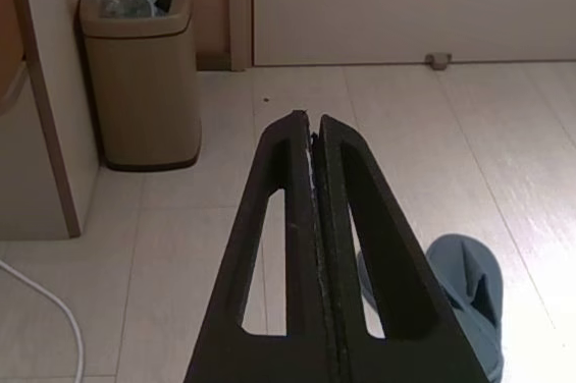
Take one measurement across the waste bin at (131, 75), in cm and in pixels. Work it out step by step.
Real span: about 16.5 cm
Endpoints: (92, 81), (195, 67)
Span in pixels = sqrt((195 - 92)^2 + (81 - 67)^2) = 104 px
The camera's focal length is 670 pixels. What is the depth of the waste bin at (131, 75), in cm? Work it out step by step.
Distance = focal length * real span / span in pixels = 670 * 16.5 / 104 = 106.3 cm
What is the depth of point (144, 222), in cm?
106.5
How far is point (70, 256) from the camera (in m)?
1.008
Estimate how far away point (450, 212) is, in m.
1.081
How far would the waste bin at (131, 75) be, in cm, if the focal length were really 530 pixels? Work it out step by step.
Distance = focal length * real span / span in pixels = 530 * 16.5 / 104 = 84.1 cm
